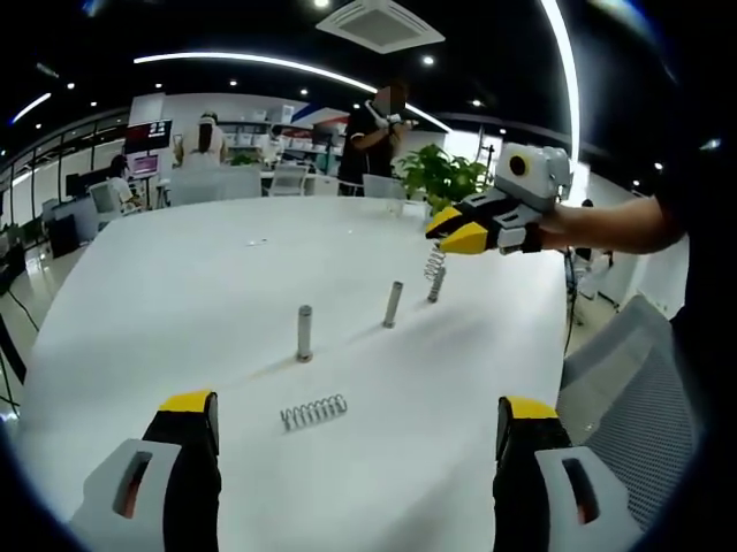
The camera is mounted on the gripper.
[request] Determine whether the spot at pixel (448,388) or the spot at pixel (395,480) is closer to the camera.
[reply] the spot at pixel (395,480)
[request] Compute the norm of the vector from the spot at pixel (448,388) to the spot at pixel (240,380).
[reply] around 19.6 cm
[request] How far are the spot at pixel (553,214) and the spot at pixel (439,485) from each other?
[reply] around 30.1 cm
[request] Estimate how far from the lens the spot at pixel (250,110) is.
[reply] around 357.1 cm
[request] Quick one: the spot at pixel (195,161) or the spot at pixel (553,214), which is farther out from the camera?
[reply] the spot at pixel (195,161)
[request] which is deeper the spot at pixel (240,380) or the spot at pixel (439,485)
[reply] the spot at pixel (240,380)
